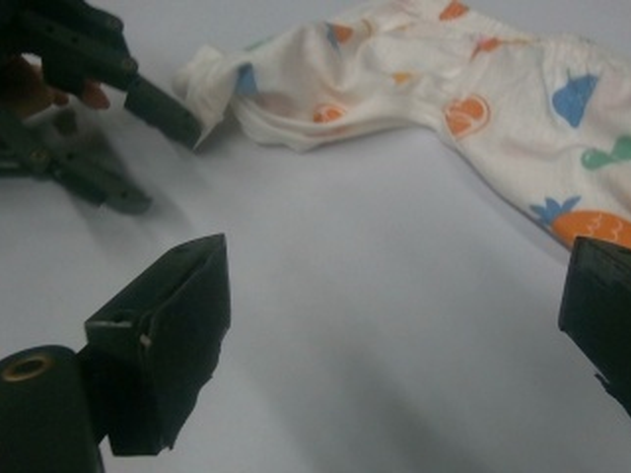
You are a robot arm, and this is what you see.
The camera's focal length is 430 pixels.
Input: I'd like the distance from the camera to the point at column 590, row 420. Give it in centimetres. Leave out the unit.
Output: 13.7
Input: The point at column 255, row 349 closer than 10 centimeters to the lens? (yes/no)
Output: no
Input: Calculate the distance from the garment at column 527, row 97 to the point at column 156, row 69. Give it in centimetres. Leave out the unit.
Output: 25.1
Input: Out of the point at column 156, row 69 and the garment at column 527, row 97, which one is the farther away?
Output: point at column 156, row 69
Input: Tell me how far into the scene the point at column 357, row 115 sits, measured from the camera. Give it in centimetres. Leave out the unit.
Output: 23.3
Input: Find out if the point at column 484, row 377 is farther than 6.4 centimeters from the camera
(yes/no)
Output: yes
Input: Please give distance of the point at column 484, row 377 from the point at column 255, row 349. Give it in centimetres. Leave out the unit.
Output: 9.0
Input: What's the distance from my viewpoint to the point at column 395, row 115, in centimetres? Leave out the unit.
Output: 22.9
